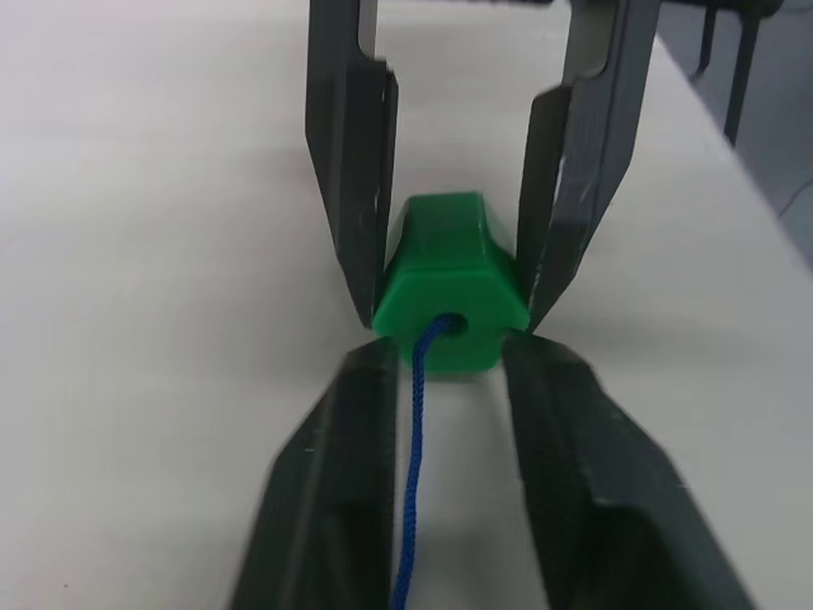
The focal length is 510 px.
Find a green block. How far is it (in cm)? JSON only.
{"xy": [450, 267], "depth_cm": 9.0}
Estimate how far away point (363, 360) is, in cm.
7.9
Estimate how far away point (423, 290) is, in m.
0.09
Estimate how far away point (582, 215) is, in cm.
8.7
